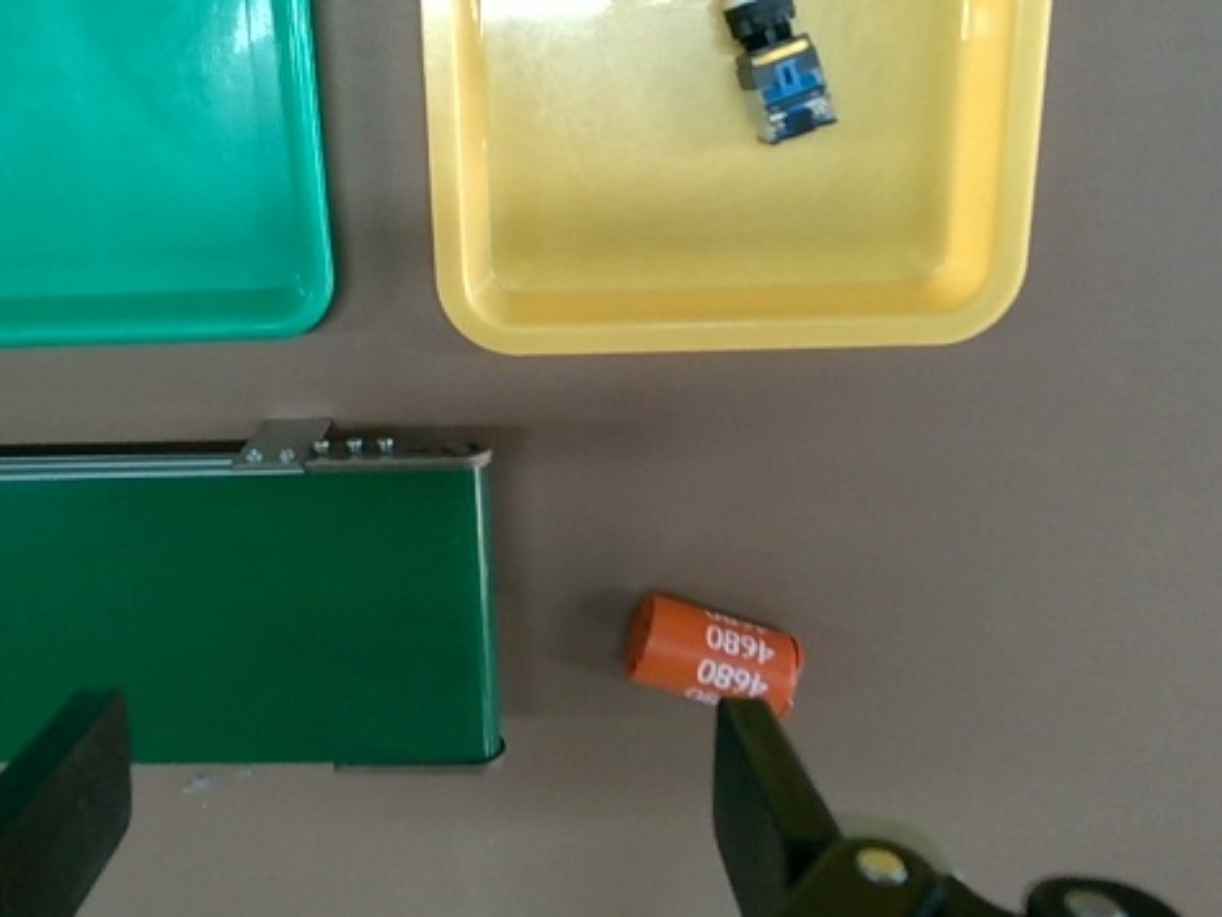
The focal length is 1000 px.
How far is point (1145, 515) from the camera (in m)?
0.497
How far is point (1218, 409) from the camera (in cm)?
48.1
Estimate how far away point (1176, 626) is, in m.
0.512
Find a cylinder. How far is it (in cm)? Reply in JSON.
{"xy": [714, 654], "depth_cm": 48.9}
